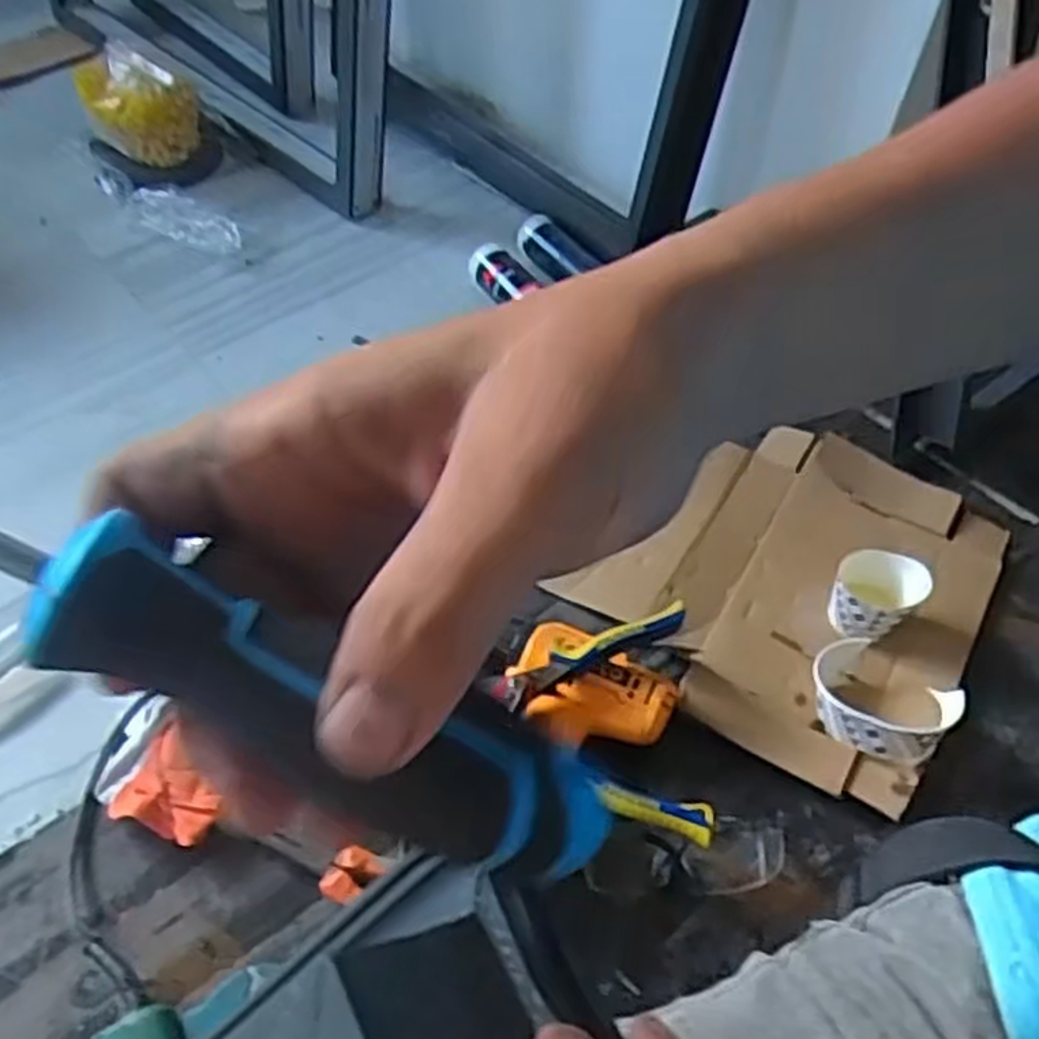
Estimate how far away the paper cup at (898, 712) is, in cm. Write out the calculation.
Edges: (813, 661), (948, 732)
Actual span ≈ 11.6 cm
Span in pixels = sqrt((948 - 813)^2 + (732 - 661)^2) = 153 px
Focal length ≈ 960 px
Depth = focal length * actual span / span in pixels = 960 * 11.6 / 153 = 72.8 cm
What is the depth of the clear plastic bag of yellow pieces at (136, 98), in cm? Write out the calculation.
Edges: (72, 71), (200, 143)
Actual span ≈ 17.3 cm
Span in pixels = sqrt((200 - 72)^2 + (143 - 71)^2) = 147 px
Depth = focal length * actual span / span in pixels = 960 * 17.3 / 147 = 113.0 cm
